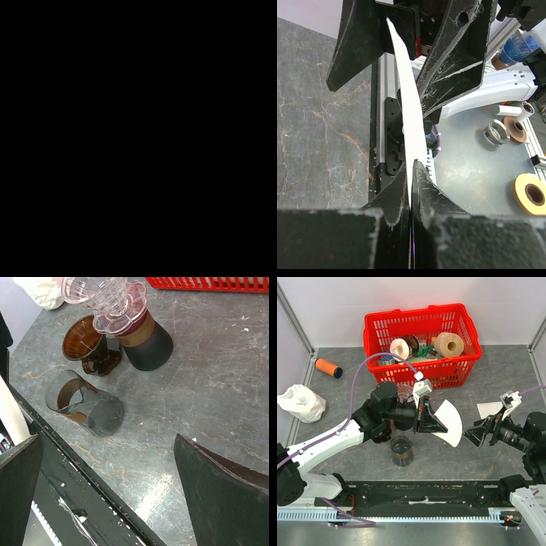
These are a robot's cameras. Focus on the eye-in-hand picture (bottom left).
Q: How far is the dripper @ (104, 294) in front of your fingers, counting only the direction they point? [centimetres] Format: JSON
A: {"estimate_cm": 22.7}
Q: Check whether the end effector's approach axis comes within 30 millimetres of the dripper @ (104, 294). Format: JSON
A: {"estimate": true}
